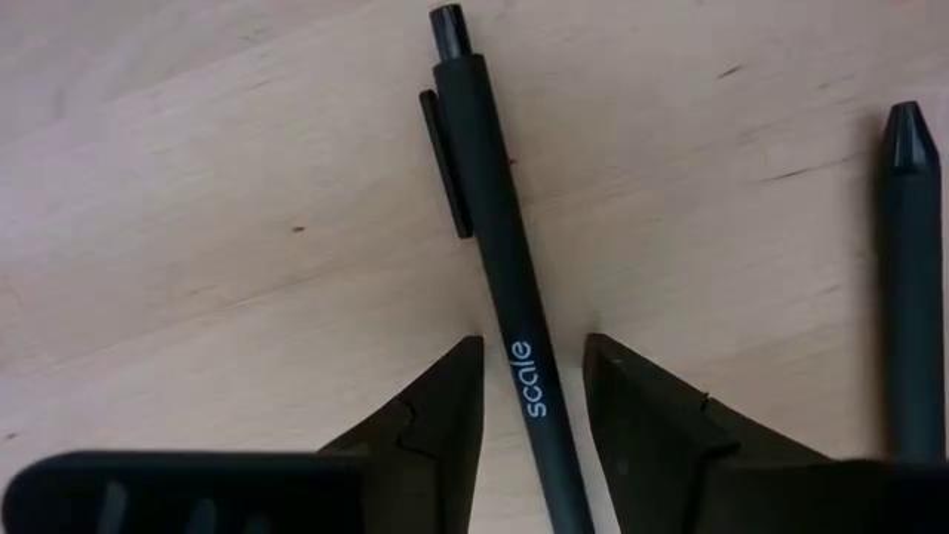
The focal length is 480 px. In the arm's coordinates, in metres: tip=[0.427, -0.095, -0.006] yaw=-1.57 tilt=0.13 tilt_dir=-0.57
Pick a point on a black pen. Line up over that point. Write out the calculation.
Black pen: pixel (497, 254)
Spot straight below the gripper: (523, 354)
Offset right in the picture ~ -0.006 m
Offset up in the picture ~ 0.025 m
Picture right, in the arm's axes = (cos(yaw), sin(yaw)) = (cos(-1.57), sin(-1.57)) = (0.001, -1.000)
Picture up, in the arm's axes = (-sin(yaw), cos(yaw)) = (1.000, 0.001)
Move = offset right * picture right + offset up * picture up = -0.006 * (0.001, -1.000) + 0.025 * (1.000, 0.001) = (0.025, 0.006) m
New position = tip + move = (0.427, -0.095) + (0.025, 0.006) = (0.452, -0.089) m
Distance to move = sqrt(0.025**2 + 0.006**2) = 0.026 m
Lined up before moving (within 0.02 m)? 0.026 >= 0.02, so no
